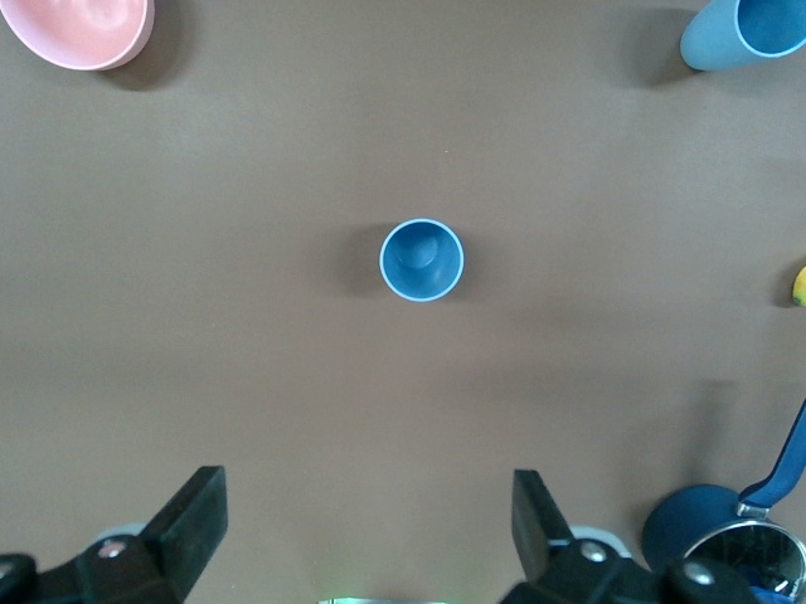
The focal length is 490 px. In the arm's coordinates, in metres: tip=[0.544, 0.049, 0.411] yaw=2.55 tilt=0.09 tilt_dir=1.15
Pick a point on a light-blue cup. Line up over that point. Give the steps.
Light-blue cup: pixel (421, 252)
Where the gripper would land: (387, 282)
Gap right in the picture ~ 0.039 m
Gap up in the picture ~ 0.035 m
Picture right, in the arm's axes = (cos(yaw), sin(yaw)) = (cos(2.55), sin(2.55)) = (-0.830, 0.558)
Picture up, in the arm's axes = (-sin(yaw), cos(yaw)) = (-0.558, -0.830)
Move = gap right * picture right + gap up * picture up = 0.039 * (-0.830, 0.558) + 0.035 * (-0.558, -0.830) = (-0.052, -0.007) m
Goal = tip + move = (0.544, 0.049) + (-0.052, -0.007) = (0.492, 0.042) m
Length of the move = sqrt((-0.052)**2 + (-0.007)**2) = 0.052 m
Already lined up (within 0.02 m)? 0.052 >= 0.02, so no
